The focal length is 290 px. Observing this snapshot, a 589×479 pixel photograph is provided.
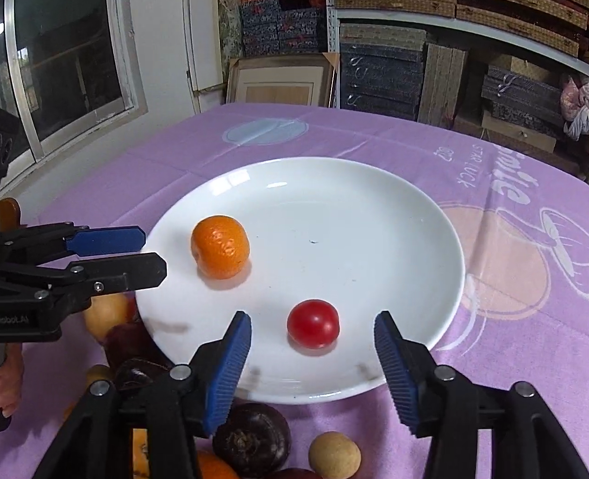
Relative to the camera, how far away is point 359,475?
0.11 metres

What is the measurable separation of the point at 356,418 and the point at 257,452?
2.44 inches

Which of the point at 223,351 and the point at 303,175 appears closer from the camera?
the point at 223,351

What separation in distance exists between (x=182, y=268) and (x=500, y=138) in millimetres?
1234

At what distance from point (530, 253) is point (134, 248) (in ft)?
1.21

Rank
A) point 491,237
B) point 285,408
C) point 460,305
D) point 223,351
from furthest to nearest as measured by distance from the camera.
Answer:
1. point 491,237
2. point 460,305
3. point 285,408
4. point 223,351

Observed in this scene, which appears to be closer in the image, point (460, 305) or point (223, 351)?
point (223, 351)

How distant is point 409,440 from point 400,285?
116 millimetres

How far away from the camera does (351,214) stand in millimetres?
276

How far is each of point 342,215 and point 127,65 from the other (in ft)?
4.80

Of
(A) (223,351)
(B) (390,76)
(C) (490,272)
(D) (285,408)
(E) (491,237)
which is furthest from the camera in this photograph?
(B) (390,76)

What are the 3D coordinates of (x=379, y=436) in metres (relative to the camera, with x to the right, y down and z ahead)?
(0.046, 0.110, 0.126)

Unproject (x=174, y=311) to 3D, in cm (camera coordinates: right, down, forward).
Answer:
(-8.7, 5.1, 18.8)

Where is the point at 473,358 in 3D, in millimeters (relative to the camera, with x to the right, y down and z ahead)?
(126, 84, 159)

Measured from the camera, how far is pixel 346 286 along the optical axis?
0.696ft

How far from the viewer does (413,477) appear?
0.353ft

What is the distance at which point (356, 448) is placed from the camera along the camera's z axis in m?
0.11

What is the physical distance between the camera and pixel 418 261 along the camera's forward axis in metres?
0.22

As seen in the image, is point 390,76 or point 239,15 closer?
point 390,76

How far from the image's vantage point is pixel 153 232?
23.2 centimetres

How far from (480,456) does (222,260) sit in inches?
8.75

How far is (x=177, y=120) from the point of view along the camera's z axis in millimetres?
1368

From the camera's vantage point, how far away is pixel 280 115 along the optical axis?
1.919 ft
